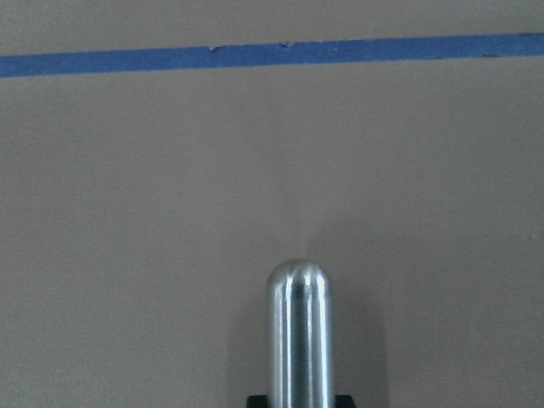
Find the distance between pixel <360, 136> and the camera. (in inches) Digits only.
6.7
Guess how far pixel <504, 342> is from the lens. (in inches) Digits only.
6.6
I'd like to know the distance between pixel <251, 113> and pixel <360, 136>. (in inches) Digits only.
1.9
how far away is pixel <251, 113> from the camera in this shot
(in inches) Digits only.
6.8
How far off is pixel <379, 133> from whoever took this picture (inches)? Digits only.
6.7
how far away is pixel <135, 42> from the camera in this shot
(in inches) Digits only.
6.9
